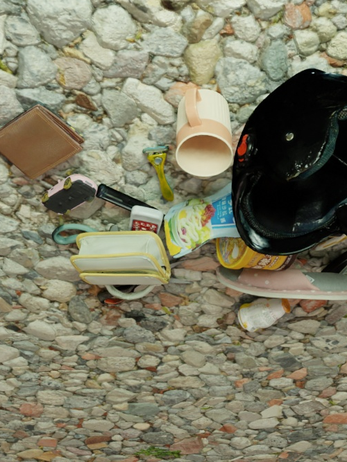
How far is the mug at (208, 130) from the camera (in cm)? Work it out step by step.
Edges: (207, 89), (203, 178)
Real span ~ 13.0 cm
Apparent span = sqrt((207 - 203)**2 + (178 - 89)**2) = 89 px
Focal length ~ 640 px
Distance from the camera = focal length * real span / apparent span = 640 * 13.0 / 89 = 93.5 cm
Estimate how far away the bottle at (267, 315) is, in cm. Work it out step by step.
Edges: (238, 322), (289, 302)
Real span ~ 11.7 cm
Apparent span = sqrt((289 - 238)**2 + (322 - 302)**2) = 55 px
Distance from the camera = focal length * real span / apparent span = 640 * 11.7 / 55 = 136.1 cm
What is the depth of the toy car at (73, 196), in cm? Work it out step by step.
Edges: (45, 206), (95, 182)
Real span ~ 9.5 cm
Apparent span = sqrt((95 - 45)**2 + (206 - 182)**2) = 55 px
Distance from the camera = focal length * real span / apparent span = 640 * 9.5 / 55 = 110.5 cm
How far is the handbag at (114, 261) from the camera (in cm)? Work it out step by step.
Edges: (71, 263), (169, 263)
Real span ~ 18.0 cm
Apparent span = 169 - 71 = 98 px
Distance from the camera = focal length * real span / apparent span = 640 * 18.0 / 98 = 117.6 cm
